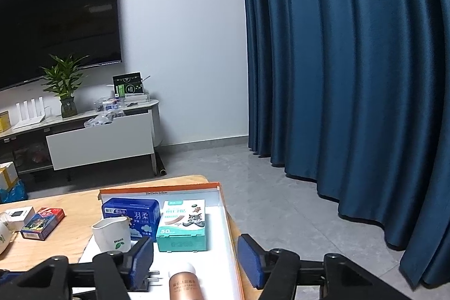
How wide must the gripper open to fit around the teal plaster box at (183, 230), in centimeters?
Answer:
About 6.4 cm
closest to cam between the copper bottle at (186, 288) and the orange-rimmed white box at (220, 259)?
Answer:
The copper bottle
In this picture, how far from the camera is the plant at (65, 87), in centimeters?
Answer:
About 128.5 cm
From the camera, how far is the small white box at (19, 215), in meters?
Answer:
About 0.413 m
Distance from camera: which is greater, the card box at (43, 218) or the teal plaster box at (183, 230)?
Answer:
The card box
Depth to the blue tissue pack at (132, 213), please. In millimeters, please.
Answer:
About 366 mm
